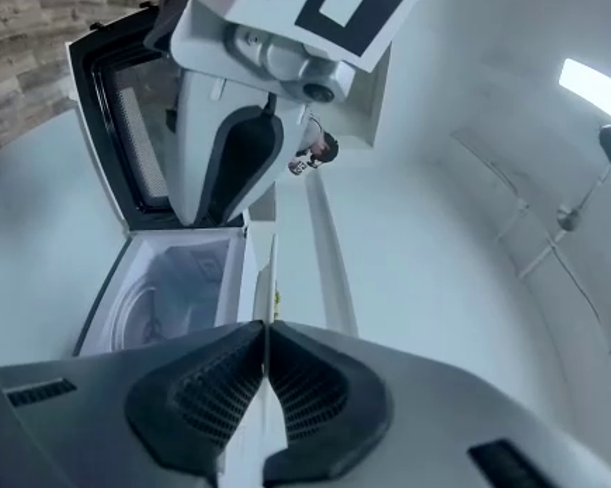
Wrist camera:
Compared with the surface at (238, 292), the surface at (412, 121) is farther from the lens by 1783 mm.
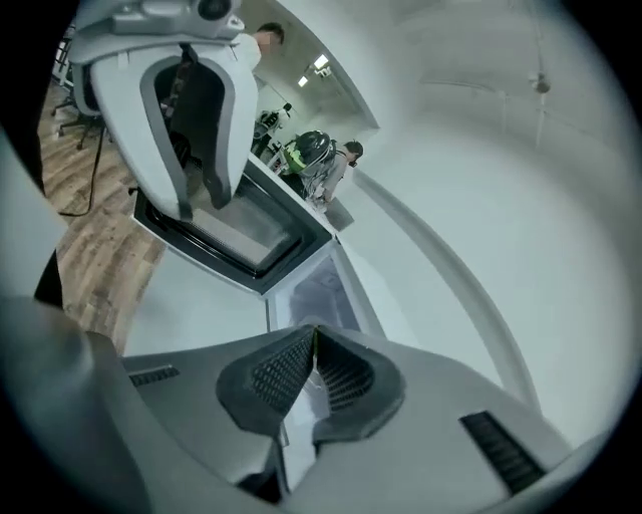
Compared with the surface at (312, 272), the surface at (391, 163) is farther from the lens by 1224 mm.
